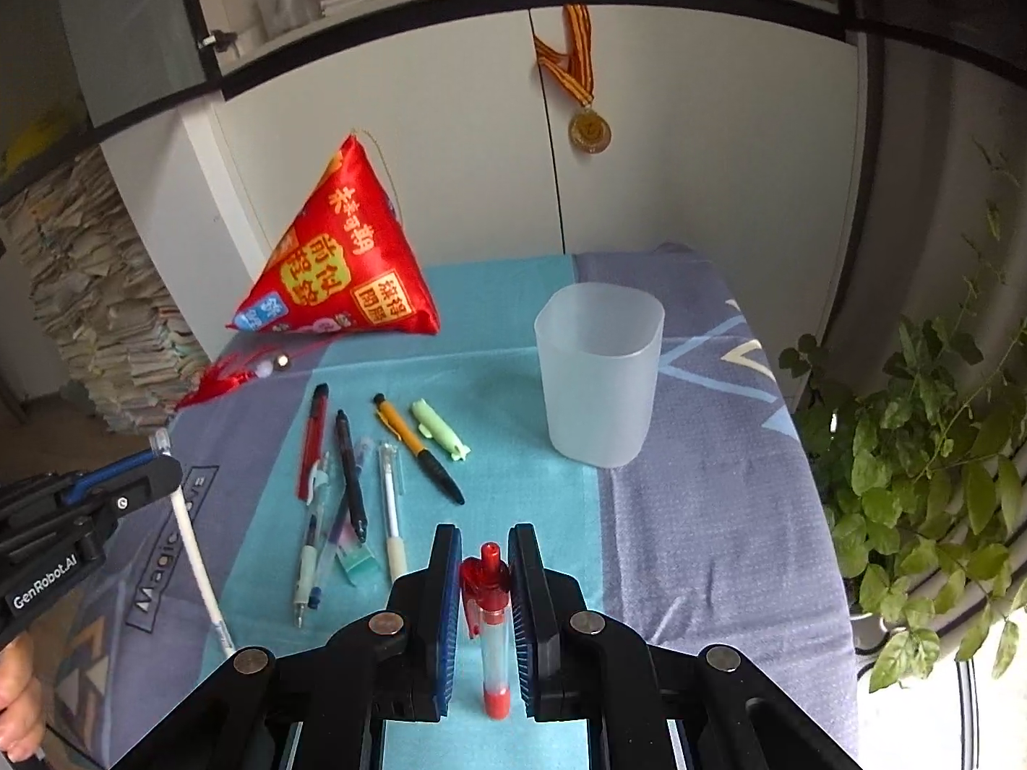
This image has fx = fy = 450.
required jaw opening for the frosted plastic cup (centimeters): 6
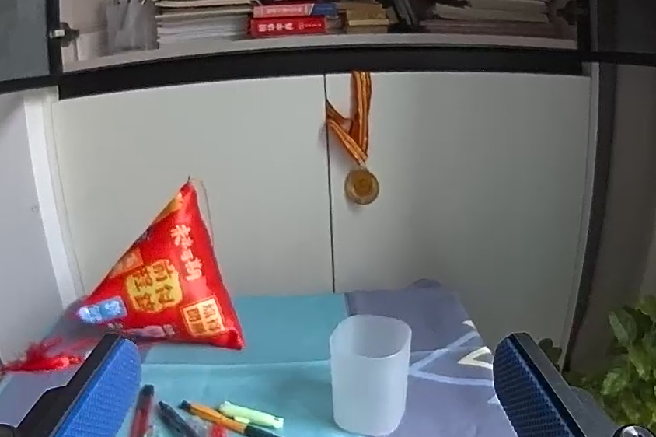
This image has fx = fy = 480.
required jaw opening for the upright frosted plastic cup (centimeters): 7
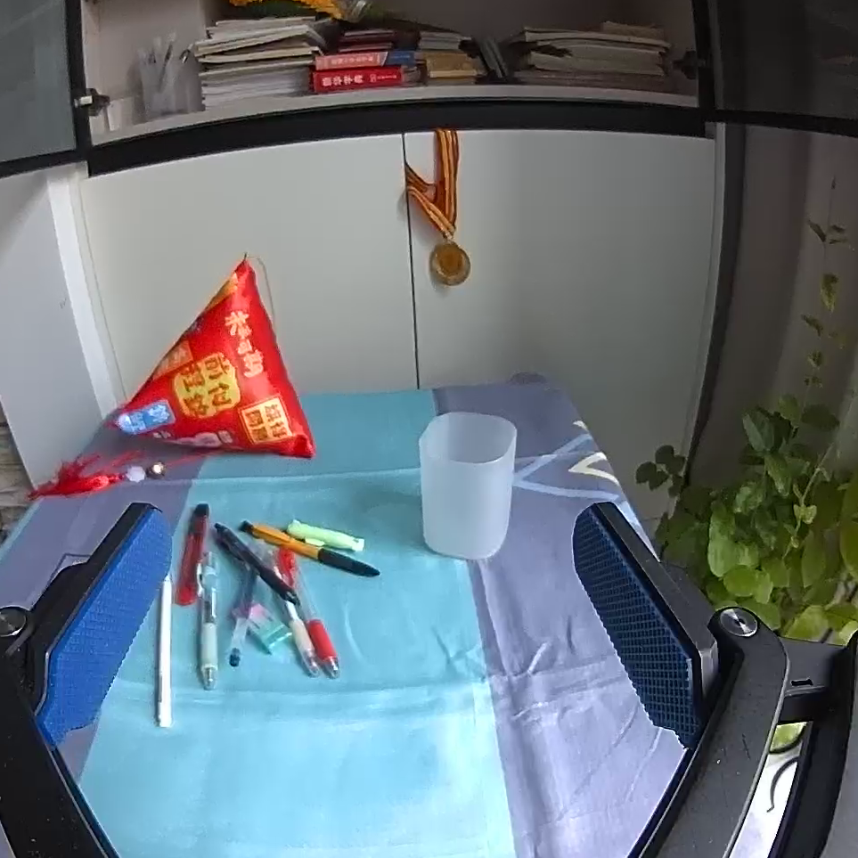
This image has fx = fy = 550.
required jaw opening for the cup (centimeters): 7
